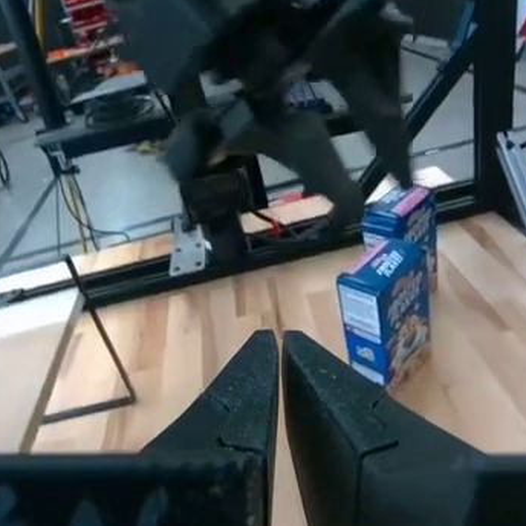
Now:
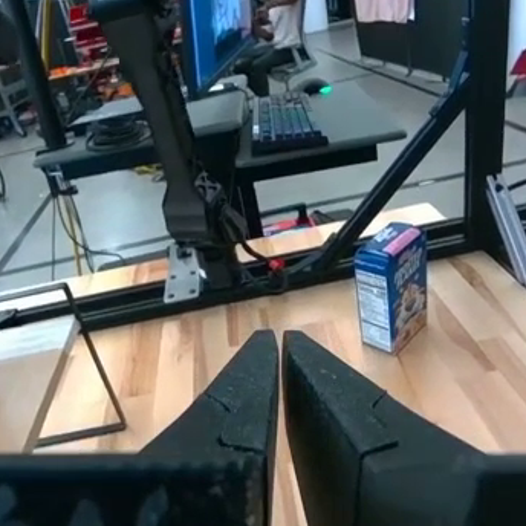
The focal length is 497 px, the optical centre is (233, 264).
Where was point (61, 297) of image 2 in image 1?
[66, 275]
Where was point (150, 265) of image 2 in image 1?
[155, 240]
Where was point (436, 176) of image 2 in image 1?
[442, 145]
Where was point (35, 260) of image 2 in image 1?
[42, 245]
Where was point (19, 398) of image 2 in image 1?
[25, 371]
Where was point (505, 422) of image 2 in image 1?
[520, 380]
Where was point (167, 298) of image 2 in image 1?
[173, 272]
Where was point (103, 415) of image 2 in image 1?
[112, 389]
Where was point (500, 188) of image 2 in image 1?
[512, 146]
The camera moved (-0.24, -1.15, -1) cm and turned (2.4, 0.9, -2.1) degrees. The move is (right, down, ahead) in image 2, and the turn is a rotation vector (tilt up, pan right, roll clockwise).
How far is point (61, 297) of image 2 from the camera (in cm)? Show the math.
In image 1: (66, 275)
Lens distortion: small
With the camera's turn undone = (66, 275) rotated by (-2.4, -0.9, 2.1) degrees = (56, 290)
Disparity in y = 290 - 297 = -7 px, too small to triangulate
Depth ≈ 77.7 cm
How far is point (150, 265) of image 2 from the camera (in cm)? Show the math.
In image 1: (155, 240)
Lens distortion: small
With the camera's turn undone = (155, 240) rotated by (-2.4, -0.9, 2.1) degrees = (148, 258)
Disparity in y = 258 - 265 = -7 px, too small to triangulate
Depth ≈ 82.4 cm
